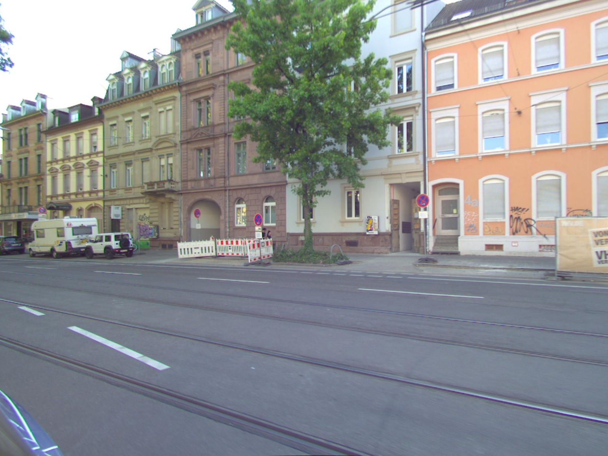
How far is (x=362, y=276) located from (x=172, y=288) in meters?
6.31

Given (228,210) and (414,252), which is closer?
(414,252)

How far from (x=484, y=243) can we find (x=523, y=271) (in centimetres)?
436

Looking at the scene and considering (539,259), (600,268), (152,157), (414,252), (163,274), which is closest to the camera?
(600,268)

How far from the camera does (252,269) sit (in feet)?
58.0

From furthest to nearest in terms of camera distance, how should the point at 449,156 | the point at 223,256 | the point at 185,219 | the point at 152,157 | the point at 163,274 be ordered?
1. the point at 152,157
2. the point at 185,219
3. the point at 223,256
4. the point at 449,156
5. the point at 163,274

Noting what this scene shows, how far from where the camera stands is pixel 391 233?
69.8 feet

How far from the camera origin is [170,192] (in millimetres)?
29574

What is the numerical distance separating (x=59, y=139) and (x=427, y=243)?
39.3m

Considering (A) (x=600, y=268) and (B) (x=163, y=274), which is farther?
(B) (x=163, y=274)

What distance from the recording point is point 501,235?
17.9m

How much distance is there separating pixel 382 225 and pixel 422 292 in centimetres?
1212

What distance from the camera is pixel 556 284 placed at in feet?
33.9

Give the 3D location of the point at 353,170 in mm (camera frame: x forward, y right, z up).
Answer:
(18474, 2443, 2751)

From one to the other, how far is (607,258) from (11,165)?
187ft

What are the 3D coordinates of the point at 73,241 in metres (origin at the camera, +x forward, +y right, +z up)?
(27.57, -16.28, -0.92)

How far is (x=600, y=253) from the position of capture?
10.9m

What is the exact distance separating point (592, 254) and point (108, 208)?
36442mm

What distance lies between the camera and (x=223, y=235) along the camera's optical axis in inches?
1094

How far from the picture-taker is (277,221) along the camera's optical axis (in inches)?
993

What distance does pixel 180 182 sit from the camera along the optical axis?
3028 cm

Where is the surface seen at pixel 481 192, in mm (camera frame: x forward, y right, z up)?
(18448, 8821, 1718)
